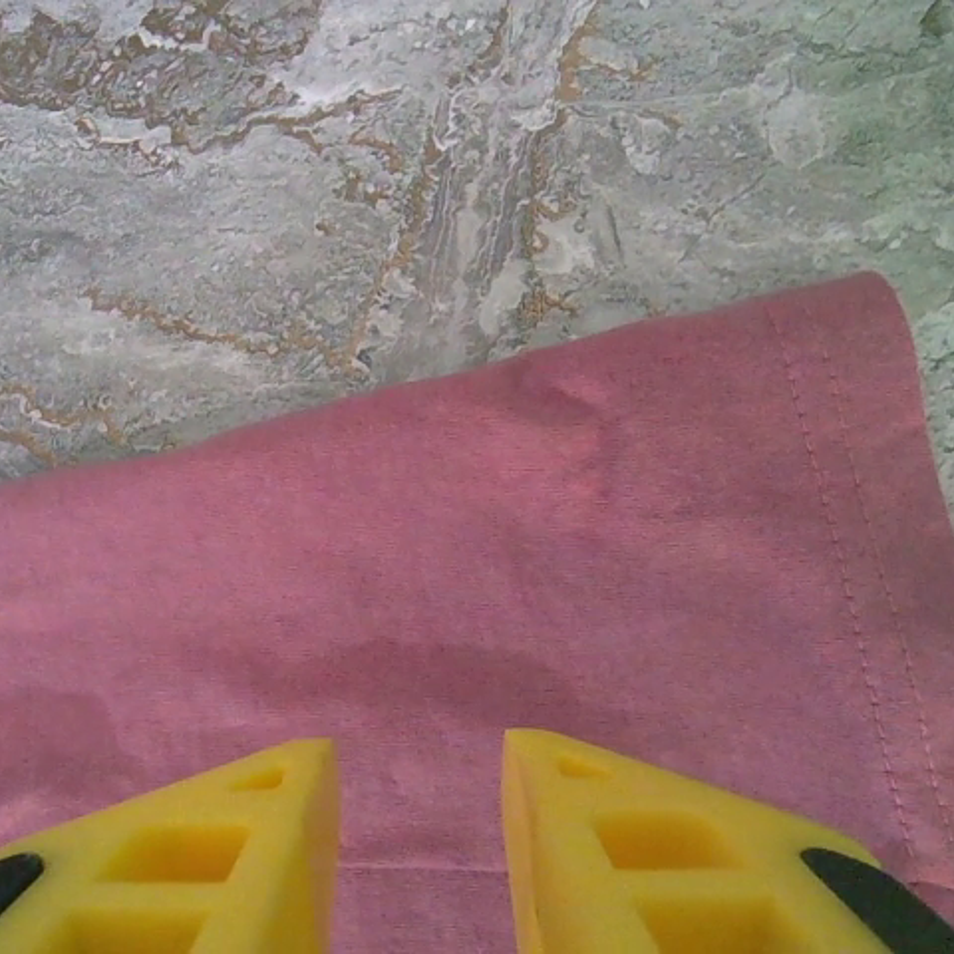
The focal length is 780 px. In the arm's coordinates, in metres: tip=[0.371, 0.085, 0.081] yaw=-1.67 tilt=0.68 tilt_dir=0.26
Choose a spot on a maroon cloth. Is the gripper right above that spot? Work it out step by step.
Maroon cloth: at (658, 541)
Spot straight below the gripper: (504, 714)
Gap right in the image: about 0.031 m
Gap up in the image: about 0.032 m
Image right, in the arm's axes = (cos(yaw), sin(yaw)) = (cos(-1.67), sin(-1.67)) = (-0.099, -0.995)
Image up, in the arm's axes = (-sin(yaw), cos(yaw)) = (0.995, -0.099)
Move = gap right * image right + gap up * image up = 0.031 * (-0.099, -0.995) + 0.032 * (0.995, -0.099) = (0.029, -0.034) m
New position = tip + move = (0.371, 0.085) + (0.029, -0.034) = (0.400, 0.051) m
Length of the move = sqrt(0.029^2 + (-0.034)^2) = 0.045 m
Lined up (within 0.02 m)? 0.045 >= 0.02, so no
